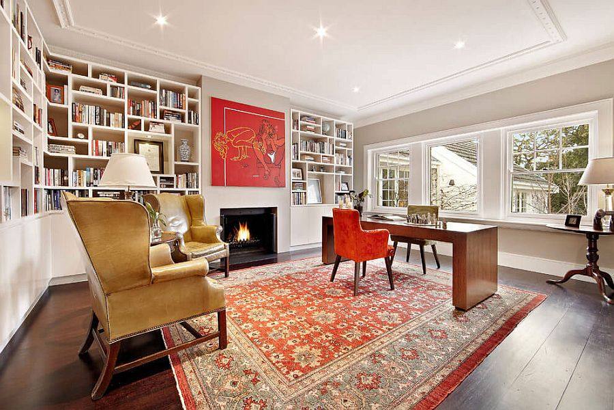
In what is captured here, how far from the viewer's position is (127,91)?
3.67 meters

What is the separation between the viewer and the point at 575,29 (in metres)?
2.93

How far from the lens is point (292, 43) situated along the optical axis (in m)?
3.27

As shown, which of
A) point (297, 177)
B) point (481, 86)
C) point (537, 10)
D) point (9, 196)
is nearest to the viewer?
point (9, 196)

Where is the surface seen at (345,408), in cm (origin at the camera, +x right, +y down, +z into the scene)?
(19, 98, 135)

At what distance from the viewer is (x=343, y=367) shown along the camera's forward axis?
1670 millimetres

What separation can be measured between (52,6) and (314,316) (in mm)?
3777

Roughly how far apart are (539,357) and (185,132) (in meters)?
4.73

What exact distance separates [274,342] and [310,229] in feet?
11.8

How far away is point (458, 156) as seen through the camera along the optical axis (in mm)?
4863

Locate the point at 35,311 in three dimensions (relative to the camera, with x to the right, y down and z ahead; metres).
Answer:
(-2.41, 0.94, 2.47)

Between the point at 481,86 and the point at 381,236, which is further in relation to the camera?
the point at 481,86

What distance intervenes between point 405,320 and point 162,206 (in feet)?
9.60

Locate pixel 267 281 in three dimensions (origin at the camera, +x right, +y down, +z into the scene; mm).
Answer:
(-468, 907, 3318)

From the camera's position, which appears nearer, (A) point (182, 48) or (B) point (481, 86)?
(A) point (182, 48)

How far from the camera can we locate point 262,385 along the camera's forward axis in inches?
59.5

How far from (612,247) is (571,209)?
23.7 inches

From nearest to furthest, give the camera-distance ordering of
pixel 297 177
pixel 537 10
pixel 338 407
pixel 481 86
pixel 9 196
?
pixel 338 407, pixel 9 196, pixel 537 10, pixel 481 86, pixel 297 177

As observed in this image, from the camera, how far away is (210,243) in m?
3.42

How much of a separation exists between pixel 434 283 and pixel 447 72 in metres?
2.95

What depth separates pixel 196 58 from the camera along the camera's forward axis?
3662 millimetres

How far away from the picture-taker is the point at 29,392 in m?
1.46

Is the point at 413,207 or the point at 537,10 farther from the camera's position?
the point at 413,207
